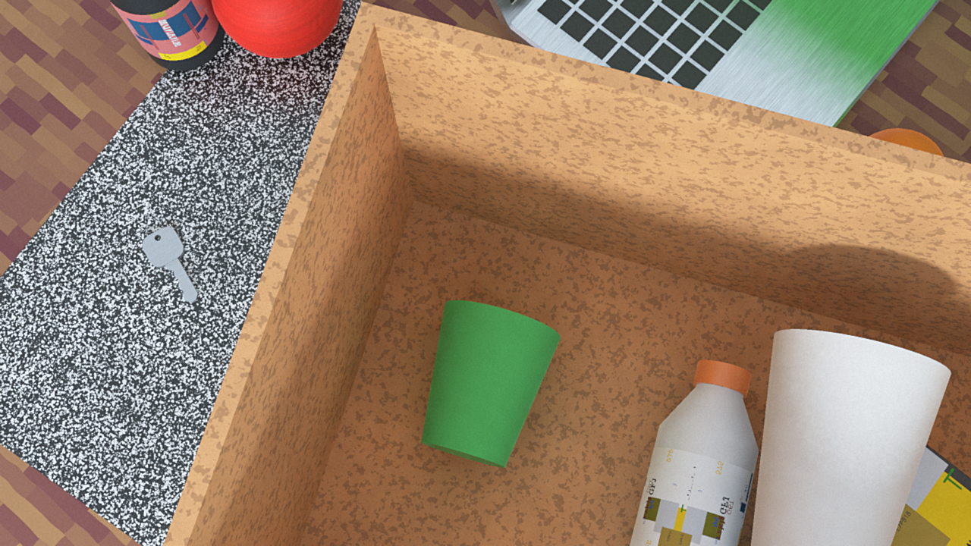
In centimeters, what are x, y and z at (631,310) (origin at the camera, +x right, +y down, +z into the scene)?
(8.8, 2.3, 57.2)

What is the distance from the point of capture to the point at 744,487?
1.645ft

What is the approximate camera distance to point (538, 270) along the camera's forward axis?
1.899 feet

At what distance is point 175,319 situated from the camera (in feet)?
1.883

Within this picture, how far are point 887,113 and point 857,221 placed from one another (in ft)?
0.715

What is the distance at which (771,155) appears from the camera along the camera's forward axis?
0.389 meters

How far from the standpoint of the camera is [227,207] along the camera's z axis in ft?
1.942

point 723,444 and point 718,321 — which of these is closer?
point 723,444

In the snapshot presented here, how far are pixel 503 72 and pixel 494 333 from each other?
0.527 ft

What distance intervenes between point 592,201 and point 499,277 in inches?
3.92

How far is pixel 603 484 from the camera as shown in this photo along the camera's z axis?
1.793ft

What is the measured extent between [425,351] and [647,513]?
15.9cm

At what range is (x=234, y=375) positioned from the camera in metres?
0.344

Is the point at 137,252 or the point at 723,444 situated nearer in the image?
the point at 723,444

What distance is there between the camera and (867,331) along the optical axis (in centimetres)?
56.9

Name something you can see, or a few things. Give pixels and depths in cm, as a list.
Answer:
- cup [485, 380]: 49.8 cm

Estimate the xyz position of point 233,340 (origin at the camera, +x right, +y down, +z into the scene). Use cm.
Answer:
(-15.2, 4.1, 57.1)

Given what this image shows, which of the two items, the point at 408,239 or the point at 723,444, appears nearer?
the point at 723,444
